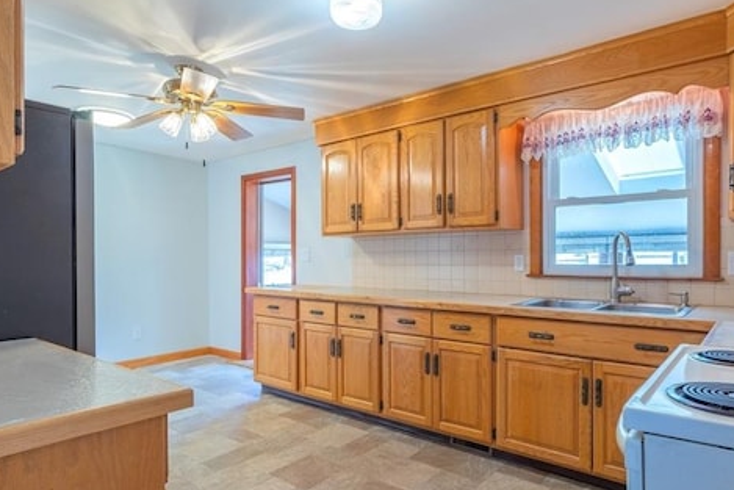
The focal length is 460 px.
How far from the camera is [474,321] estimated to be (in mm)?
2587

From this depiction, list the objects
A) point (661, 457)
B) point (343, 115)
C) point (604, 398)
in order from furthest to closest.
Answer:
point (343, 115)
point (604, 398)
point (661, 457)

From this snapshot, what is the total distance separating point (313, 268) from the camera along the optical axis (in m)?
4.51

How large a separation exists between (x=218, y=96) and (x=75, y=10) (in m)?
1.08

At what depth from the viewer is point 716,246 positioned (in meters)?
2.29

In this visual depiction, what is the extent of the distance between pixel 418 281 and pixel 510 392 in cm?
136

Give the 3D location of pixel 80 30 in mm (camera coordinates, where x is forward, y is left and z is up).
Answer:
(2431, 1390, 1045)

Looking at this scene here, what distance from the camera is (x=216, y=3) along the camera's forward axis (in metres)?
2.17

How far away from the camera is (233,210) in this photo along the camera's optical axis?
5284mm

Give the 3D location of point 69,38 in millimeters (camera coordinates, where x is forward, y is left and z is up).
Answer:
(2522, 1495, 1043)

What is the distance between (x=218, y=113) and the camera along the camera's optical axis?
2959 millimetres

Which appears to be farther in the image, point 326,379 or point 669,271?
point 326,379

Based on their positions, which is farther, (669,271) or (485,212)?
(485,212)

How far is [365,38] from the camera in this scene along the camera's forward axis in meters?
2.46

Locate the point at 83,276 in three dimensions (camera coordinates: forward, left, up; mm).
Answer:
(1691, 978, -113)

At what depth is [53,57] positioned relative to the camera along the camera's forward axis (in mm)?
2759

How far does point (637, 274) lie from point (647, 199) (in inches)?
17.5

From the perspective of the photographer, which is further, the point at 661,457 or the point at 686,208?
the point at 686,208

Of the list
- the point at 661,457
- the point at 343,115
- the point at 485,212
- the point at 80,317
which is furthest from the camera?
the point at 343,115

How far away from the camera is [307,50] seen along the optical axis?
2.60 meters

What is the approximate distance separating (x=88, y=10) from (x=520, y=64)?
2212 millimetres

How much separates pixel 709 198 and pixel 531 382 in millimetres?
1357

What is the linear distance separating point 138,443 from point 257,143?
413cm
